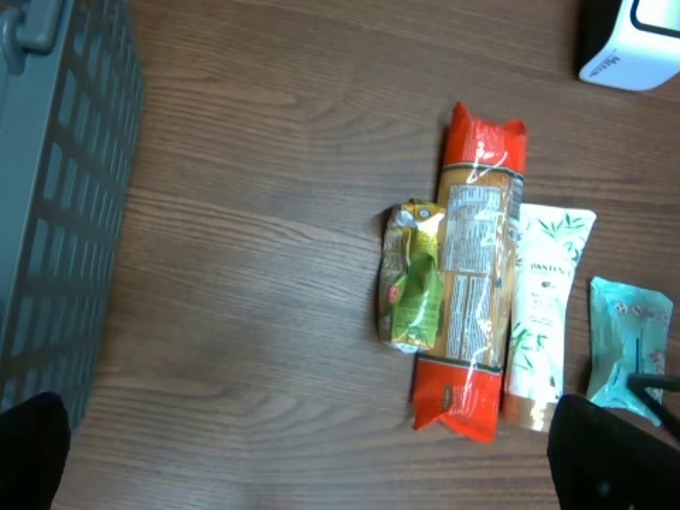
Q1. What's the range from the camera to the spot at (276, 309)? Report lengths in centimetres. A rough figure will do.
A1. 43 centimetres.

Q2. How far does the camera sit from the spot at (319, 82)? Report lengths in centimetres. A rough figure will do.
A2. 46 centimetres.

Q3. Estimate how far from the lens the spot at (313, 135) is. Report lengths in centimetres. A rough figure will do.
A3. 45 centimetres.

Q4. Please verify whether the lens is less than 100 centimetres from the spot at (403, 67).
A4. Yes.

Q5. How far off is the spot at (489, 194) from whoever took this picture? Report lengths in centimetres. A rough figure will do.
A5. 43 centimetres.

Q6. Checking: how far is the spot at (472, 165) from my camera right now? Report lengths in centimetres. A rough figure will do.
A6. 43 centimetres.

